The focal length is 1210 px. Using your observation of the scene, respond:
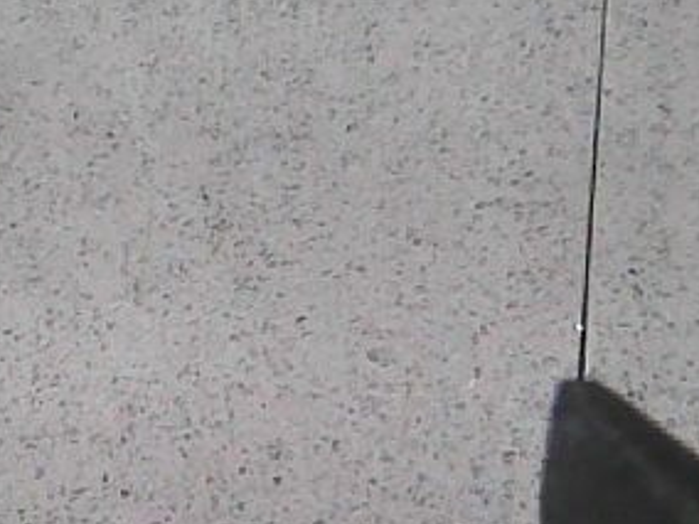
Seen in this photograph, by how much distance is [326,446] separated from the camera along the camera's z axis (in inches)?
13.59

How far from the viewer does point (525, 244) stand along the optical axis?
0.368m

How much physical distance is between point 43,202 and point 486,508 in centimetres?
17.1

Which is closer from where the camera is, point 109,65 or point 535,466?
point 535,466

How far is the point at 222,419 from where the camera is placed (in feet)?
1.155

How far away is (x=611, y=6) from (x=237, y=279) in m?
0.153

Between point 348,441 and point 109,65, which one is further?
point 109,65

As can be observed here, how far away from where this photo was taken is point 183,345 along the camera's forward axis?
1.194 feet

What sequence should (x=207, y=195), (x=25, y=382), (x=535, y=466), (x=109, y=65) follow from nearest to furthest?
1. (x=535, y=466)
2. (x=25, y=382)
3. (x=207, y=195)
4. (x=109, y=65)

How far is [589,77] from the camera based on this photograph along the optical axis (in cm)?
39.3

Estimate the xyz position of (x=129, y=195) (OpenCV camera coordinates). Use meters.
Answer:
(-0.072, -0.021, 0.391)

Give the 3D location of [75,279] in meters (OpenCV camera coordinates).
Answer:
(-0.087, 0.006, 0.379)

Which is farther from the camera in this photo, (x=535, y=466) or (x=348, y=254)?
(x=348, y=254)

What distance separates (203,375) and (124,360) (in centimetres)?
2.5

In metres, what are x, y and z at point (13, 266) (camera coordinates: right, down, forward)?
(-0.108, 0.002, 0.383)

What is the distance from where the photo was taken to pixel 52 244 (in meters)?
0.386

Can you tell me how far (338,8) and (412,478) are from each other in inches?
6.58

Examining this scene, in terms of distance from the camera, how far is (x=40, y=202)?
1.292ft

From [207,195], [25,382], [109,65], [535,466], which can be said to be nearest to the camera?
[535,466]

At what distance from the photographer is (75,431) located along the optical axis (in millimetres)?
355

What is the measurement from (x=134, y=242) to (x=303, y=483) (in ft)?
0.315

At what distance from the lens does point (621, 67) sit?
393 millimetres

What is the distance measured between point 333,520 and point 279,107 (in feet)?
0.454
